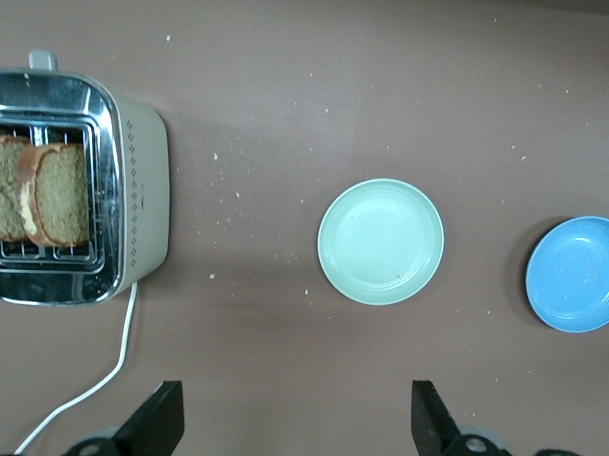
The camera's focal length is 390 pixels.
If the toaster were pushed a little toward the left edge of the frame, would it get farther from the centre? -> yes
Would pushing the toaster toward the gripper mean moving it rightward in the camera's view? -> yes
